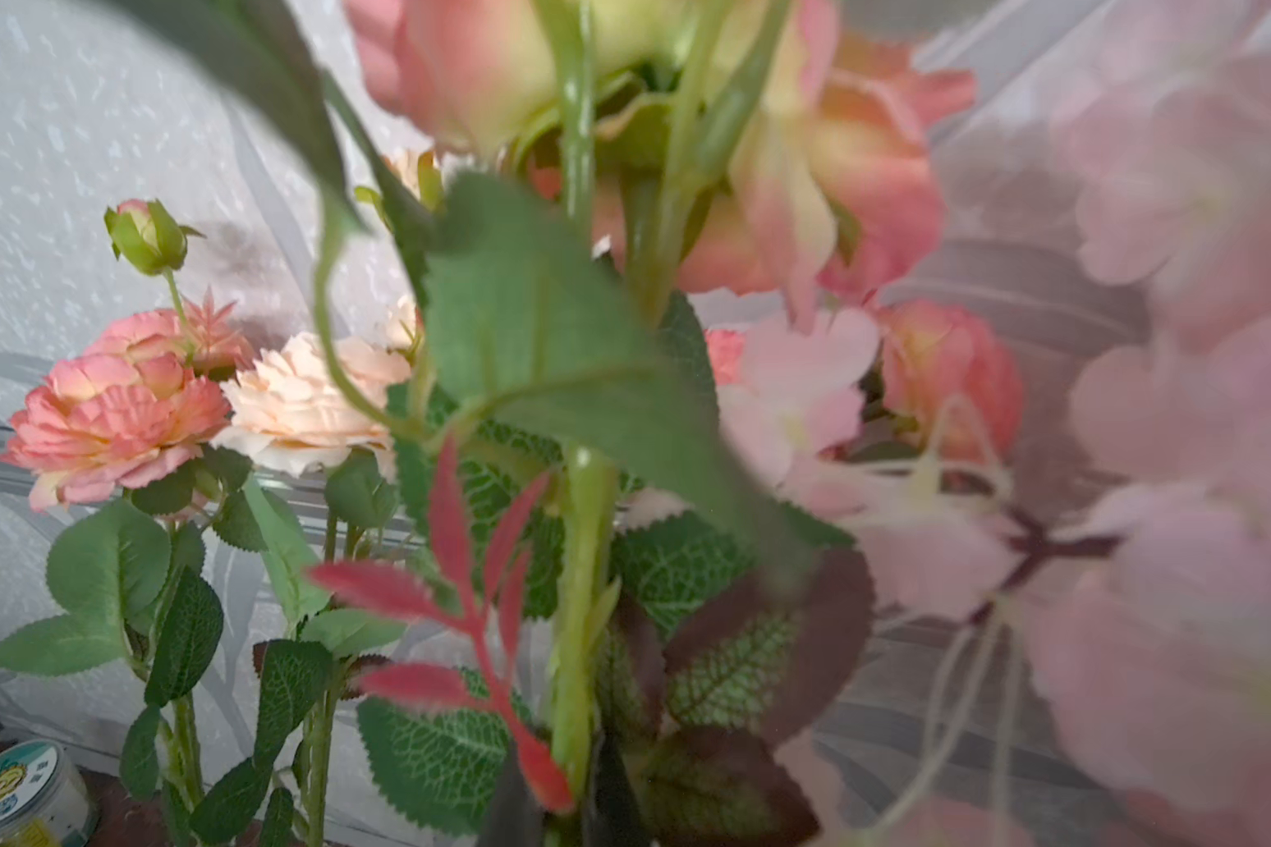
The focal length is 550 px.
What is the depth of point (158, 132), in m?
0.290
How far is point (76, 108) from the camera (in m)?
0.295
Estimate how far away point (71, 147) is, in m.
0.306
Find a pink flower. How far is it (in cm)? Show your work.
Position in the image: (118, 418)
Opposite edges: (87, 356), (133, 487)
Size in the image = sqrt((133 - 87)^2 + (487 - 356)^2) = 139 px
Physical size: about 5.2 cm
Depth = focal length * physical size / size in the image = 550 * 5.2 / 139 = 20.6 cm
